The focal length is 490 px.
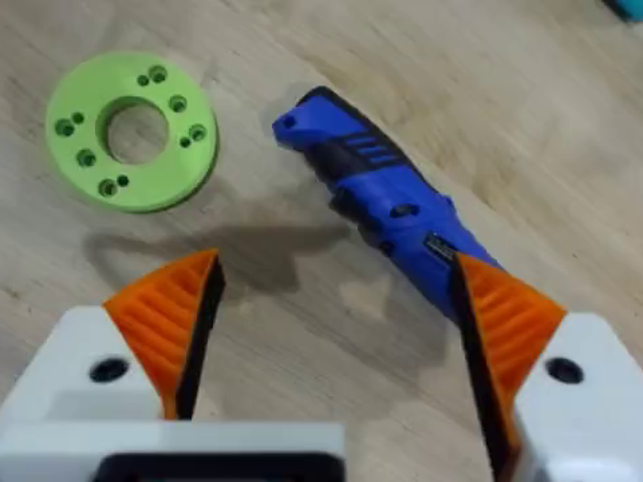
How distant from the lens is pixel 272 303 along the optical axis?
0.305 meters

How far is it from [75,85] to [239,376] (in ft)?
0.621

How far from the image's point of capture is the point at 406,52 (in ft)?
1.056

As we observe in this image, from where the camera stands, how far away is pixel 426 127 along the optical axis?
32.5 centimetres

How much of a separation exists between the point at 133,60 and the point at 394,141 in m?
0.153

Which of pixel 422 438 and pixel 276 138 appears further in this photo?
pixel 422 438

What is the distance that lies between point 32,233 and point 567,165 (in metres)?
0.349

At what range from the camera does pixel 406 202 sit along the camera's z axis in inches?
11.05

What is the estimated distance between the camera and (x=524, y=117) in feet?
1.117

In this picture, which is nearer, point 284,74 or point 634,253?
point 284,74

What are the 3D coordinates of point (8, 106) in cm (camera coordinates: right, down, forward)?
(-17.4, -7.5, 27.4)

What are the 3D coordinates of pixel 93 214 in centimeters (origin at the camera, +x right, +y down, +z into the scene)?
(-13.1, -1.5, 28.4)

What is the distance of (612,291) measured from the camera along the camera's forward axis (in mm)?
356

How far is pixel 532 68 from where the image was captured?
0.342 m

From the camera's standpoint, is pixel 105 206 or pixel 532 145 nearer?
pixel 105 206

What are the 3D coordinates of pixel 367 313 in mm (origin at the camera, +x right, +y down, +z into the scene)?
(30, 47, 318)

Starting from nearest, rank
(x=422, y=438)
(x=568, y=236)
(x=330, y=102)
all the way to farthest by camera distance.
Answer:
(x=330, y=102) < (x=422, y=438) < (x=568, y=236)

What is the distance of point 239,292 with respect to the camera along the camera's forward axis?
11.84 inches

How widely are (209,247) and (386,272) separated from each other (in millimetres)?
113

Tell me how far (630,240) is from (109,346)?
368 millimetres

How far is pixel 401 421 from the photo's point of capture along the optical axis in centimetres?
32.3

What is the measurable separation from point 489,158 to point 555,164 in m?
0.052

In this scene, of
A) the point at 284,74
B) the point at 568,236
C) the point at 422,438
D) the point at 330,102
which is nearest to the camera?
the point at 330,102
